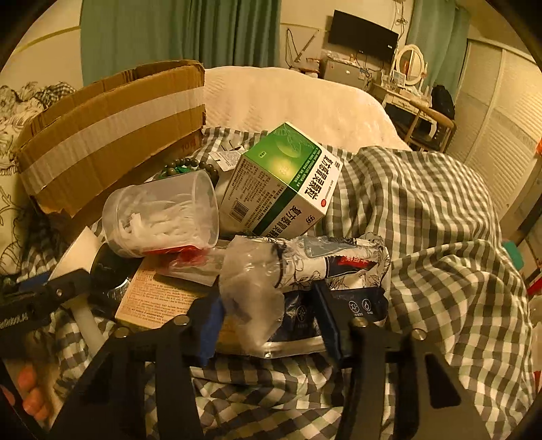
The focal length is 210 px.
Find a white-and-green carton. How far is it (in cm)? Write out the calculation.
Position in the image: (281, 187)
Edge pixels: (237, 165), (328, 204)
Size in pixels = √((328 - 237)² + (204 - 165)²) = 99 px
Real size ≈ 7.7 cm
Distance from the camera = focal length · real size / size in pixels = 210 · 7.7 / 99 = 16.3 cm
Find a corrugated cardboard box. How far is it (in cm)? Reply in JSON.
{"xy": [110, 135], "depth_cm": 16.2}
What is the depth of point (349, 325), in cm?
7.3
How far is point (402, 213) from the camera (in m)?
0.190
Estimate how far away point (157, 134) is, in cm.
22.6
